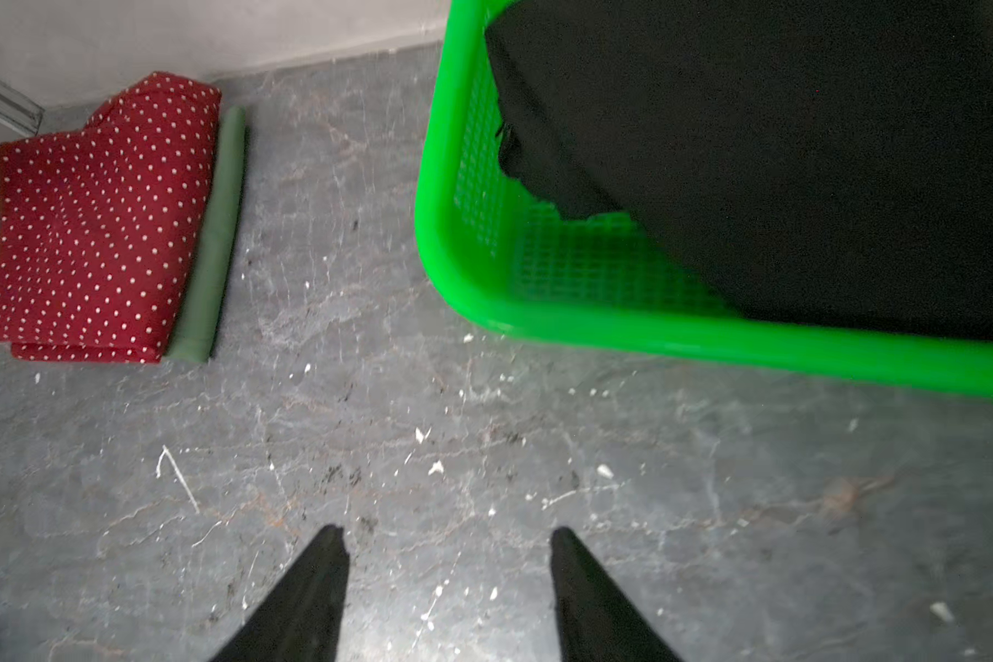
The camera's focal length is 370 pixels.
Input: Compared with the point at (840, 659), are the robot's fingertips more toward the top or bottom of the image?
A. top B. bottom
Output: A.
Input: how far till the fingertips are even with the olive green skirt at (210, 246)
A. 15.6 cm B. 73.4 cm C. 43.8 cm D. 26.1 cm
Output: D.
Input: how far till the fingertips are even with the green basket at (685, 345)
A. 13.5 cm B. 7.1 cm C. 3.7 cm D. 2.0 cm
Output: B.
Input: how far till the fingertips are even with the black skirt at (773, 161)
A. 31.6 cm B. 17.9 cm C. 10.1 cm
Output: C.
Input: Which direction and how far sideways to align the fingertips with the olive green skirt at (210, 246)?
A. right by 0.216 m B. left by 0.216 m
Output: B.
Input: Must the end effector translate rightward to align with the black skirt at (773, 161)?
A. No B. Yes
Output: B.
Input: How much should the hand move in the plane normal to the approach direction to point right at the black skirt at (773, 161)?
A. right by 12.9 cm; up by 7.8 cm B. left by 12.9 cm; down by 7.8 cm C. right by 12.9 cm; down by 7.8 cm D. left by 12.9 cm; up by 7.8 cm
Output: A.
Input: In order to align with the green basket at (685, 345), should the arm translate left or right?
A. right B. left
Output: A.
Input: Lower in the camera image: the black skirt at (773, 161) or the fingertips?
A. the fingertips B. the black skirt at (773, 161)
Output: A.
